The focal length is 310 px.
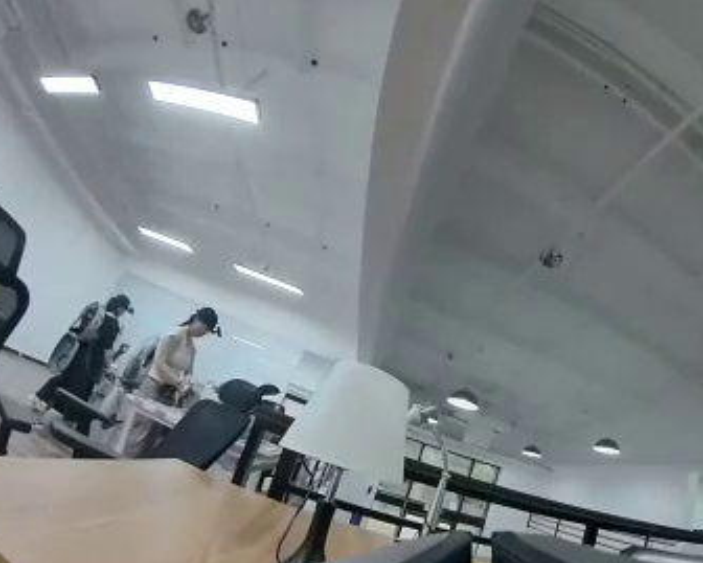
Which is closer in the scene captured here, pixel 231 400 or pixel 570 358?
pixel 231 400

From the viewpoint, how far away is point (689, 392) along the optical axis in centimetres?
318.9

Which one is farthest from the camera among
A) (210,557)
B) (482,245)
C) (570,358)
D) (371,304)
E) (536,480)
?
(536,480)

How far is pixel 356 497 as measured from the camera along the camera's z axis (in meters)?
6.84

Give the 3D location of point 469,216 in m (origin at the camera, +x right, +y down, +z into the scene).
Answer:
(1.216, -0.747, 3.353)

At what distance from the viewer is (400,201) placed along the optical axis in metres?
1.72

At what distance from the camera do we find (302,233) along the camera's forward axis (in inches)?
209.10

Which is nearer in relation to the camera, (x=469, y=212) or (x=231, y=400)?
(x=231, y=400)

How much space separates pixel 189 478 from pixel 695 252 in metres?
3.89

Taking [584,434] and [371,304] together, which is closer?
[371,304]

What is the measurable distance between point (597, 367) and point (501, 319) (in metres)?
1.99

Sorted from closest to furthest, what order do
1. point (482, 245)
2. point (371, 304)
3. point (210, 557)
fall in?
point (210, 557)
point (371, 304)
point (482, 245)

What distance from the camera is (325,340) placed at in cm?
649.2

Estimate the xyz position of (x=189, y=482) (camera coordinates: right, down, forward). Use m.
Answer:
(-0.481, 0.494, 0.769)

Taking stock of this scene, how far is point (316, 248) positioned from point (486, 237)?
2855 mm

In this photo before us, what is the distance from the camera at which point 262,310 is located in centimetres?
658.7

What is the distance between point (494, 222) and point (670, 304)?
233.8 cm

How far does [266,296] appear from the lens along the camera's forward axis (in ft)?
21.51

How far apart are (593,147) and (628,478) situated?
6495 millimetres

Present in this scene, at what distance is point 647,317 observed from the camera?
2813 millimetres

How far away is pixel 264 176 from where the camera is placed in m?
4.58

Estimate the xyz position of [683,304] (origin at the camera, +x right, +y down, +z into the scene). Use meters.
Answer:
(3.648, -0.029, 2.347)

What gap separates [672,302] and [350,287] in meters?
5.06
